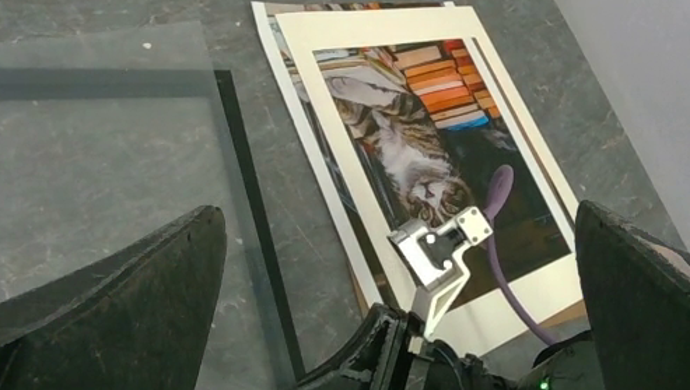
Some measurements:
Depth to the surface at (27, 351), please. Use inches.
about 3 in
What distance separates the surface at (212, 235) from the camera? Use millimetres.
about 143 mm
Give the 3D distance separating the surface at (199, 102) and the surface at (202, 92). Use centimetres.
about 1 cm
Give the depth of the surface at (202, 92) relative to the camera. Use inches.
about 22 in
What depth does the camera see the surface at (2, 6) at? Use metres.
about 0.52 m
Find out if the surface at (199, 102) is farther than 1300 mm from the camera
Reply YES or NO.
NO
